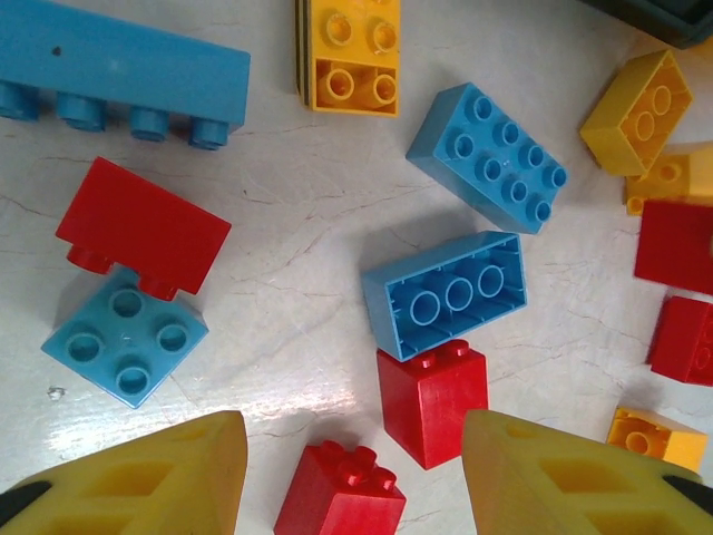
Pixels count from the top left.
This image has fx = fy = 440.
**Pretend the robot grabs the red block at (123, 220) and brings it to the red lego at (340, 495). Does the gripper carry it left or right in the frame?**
right

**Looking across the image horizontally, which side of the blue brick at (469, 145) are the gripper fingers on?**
left

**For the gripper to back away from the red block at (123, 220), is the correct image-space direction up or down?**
down

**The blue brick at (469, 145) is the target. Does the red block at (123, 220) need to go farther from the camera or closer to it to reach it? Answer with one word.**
farther

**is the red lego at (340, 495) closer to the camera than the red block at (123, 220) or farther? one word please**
farther

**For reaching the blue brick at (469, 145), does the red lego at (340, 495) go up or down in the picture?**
up

